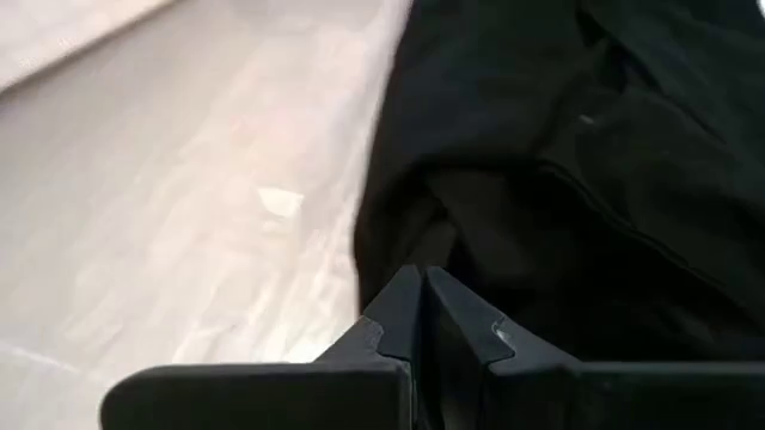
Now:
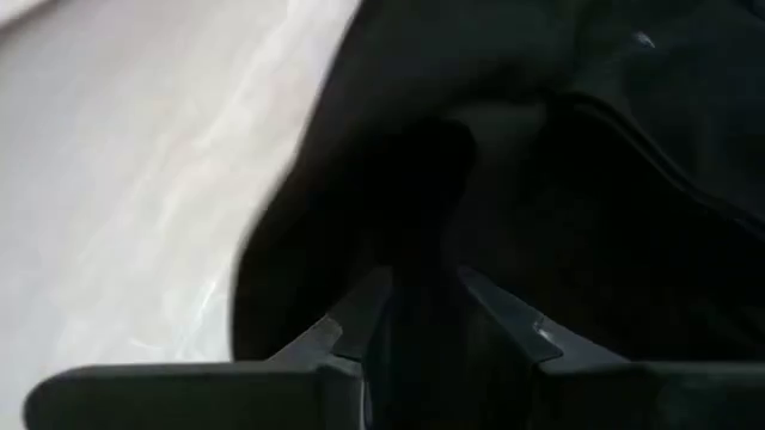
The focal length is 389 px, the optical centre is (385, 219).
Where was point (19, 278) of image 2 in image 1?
[38, 229]
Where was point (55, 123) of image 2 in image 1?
[65, 129]
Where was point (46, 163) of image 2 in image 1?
[57, 155]
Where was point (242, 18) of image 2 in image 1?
[208, 57]
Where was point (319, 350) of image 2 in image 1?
on the gripper
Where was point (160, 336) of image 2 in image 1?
[137, 265]
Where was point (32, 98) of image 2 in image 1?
[48, 111]
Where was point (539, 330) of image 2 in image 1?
on the gripper
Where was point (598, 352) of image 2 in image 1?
on the gripper
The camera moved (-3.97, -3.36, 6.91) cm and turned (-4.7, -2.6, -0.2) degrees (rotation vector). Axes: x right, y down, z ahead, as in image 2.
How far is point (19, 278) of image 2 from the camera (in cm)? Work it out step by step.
Match in image 1: (38, 229)
Lens distortion: small
With the camera's turn undone = (38, 229) rotated by (4.7, 2.6, 0.2) degrees = (68, 196)
Disparity in y = 196 - 278 = -82 px
Pixels from centre = 196 - 219 = -23 px
Depth = (focal length · move down - pixels from centre · move ahead) / disparity = (389 · (-3.36) - (-23) · 6.91) / (-82) = (-1307.04 - (-158.93)) / (-82) = -1148.11 / (-82) = 14.0 cm
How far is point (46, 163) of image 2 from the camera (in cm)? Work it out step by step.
Match in image 1: (57, 155)
Lens distortion: small
With the camera's turn undone = (57, 155) rotated by (4.7, 2.6, 0.2) degrees = (81, 124)
Disparity in y = 124 - 163 = -39 px
Pixels from centre = 124 - 219 = -95 px
Depth = (focal length · move down - pixels from centre · move ahead) / disparity = (389 · (-3.36) - (-95) · 6.91) / (-39) = (-1307.04 - (-656.45)) / (-39) = -650.59 / (-39) = 16.7 cm
